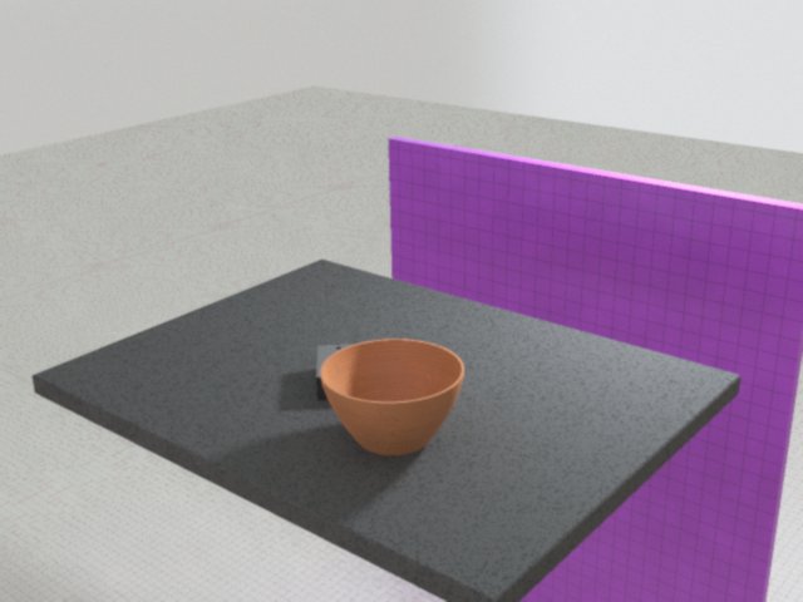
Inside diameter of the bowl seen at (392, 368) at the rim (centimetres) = 15.9
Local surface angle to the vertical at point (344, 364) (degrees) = 15
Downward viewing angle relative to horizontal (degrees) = 22
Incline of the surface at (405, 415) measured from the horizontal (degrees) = 74
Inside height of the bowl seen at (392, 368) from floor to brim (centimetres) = 8.0
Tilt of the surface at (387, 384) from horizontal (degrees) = 63
